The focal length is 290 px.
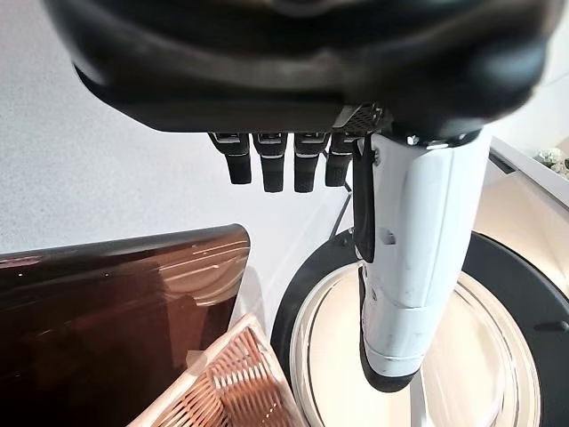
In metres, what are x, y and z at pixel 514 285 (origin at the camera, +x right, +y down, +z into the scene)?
(0.241, 0.082, 0.312)

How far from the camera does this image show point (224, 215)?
83.2 cm

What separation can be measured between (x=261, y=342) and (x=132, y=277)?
133 millimetres

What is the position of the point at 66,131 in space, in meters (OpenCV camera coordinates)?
(-0.456, -0.158, 0.574)

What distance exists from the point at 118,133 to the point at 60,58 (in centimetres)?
20.2

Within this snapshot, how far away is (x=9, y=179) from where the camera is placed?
46.1 cm

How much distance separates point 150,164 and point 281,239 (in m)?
0.481

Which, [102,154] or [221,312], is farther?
[102,154]

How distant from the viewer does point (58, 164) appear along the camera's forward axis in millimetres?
533

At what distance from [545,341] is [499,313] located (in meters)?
0.046

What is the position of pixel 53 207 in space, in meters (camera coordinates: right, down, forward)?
(-0.418, -0.004, 0.499)

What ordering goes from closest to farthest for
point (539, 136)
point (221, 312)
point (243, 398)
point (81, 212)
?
point (243, 398)
point (221, 312)
point (81, 212)
point (539, 136)

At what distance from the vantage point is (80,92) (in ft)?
2.102

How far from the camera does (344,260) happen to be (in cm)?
44.2

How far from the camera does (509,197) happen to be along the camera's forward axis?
0.776m

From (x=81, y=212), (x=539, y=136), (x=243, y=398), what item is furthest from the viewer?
(x=539, y=136)

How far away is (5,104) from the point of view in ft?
1.646

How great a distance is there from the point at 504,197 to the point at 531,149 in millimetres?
730

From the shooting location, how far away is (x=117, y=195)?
604 millimetres

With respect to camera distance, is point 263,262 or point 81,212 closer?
point 81,212

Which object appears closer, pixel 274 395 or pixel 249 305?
pixel 274 395

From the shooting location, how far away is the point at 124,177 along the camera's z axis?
633 millimetres

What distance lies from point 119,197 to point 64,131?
6.41 inches
